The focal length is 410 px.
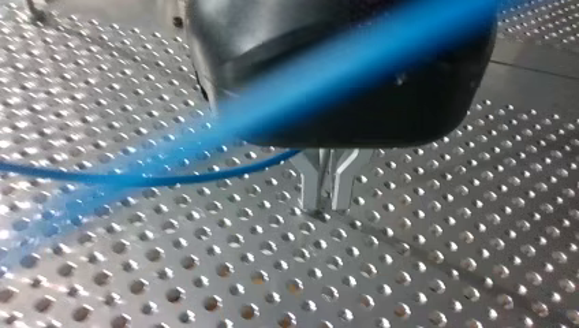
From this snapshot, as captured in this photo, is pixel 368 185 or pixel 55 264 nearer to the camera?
pixel 55 264

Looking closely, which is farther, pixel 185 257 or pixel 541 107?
pixel 541 107

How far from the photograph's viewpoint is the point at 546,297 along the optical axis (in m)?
0.24

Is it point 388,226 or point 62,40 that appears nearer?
point 388,226

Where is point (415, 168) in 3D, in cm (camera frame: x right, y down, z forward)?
(8.9, -0.3, 30.1)

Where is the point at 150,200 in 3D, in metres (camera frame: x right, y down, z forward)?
(-0.088, 0.017, 0.257)

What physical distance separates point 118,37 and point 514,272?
358 mm

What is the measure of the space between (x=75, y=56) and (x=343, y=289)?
28.5 centimetres

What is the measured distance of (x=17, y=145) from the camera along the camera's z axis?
27.4 centimetres

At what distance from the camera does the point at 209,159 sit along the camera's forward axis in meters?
0.28

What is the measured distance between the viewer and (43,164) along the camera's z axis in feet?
0.87

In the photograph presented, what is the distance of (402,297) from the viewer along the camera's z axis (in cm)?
23.1

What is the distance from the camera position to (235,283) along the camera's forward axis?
0.23 m

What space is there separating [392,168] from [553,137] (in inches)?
5.98

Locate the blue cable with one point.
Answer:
[137,179]

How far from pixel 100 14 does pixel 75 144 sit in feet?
0.56

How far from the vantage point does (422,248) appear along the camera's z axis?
255 mm

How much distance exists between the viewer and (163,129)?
30.0 cm
